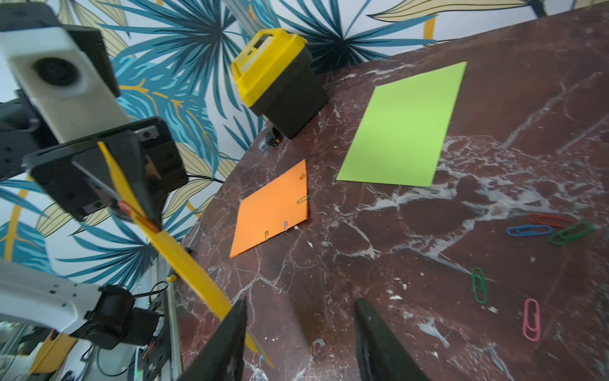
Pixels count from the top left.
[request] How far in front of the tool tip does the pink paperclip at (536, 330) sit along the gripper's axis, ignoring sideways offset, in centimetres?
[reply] roughly 3.8 centimetres
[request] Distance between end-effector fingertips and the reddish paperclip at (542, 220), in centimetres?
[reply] roughly 23.4 centimetres
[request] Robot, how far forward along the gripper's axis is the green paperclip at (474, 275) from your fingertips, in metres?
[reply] roughly 0.081 metres
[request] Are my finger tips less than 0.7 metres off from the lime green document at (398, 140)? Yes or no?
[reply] yes
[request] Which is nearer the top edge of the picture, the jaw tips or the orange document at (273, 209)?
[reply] the orange document at (273, 209)
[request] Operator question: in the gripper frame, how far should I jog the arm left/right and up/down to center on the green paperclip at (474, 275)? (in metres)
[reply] right by 0.160 metres, down by 0.067 metres
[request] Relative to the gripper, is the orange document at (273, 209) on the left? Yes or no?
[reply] yes
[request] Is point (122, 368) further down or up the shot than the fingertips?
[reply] down
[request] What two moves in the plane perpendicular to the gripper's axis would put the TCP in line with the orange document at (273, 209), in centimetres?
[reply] left by 5.6 centimetres, down by 15.0 centimetres
